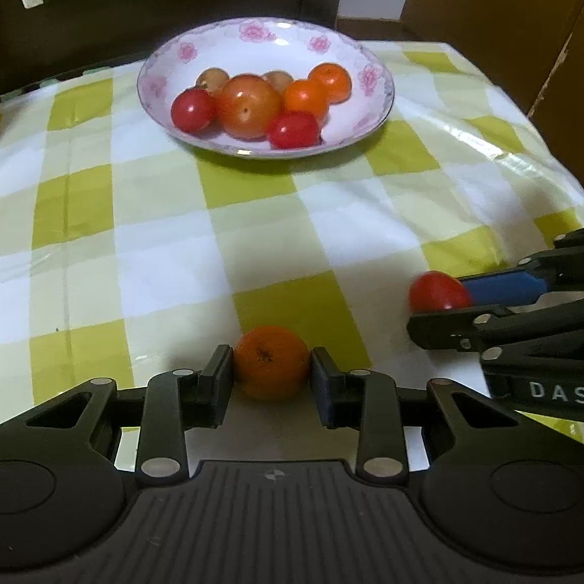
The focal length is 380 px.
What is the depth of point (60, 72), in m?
0.298
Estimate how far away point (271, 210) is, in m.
0.223
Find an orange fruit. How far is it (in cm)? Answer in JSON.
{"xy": [270, 357], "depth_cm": 14.2}
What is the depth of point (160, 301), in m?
0.188
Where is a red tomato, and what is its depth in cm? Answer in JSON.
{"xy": [436, 290], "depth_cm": 17.3}
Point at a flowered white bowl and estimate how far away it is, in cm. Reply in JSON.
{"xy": [248, 45], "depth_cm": 29.2}
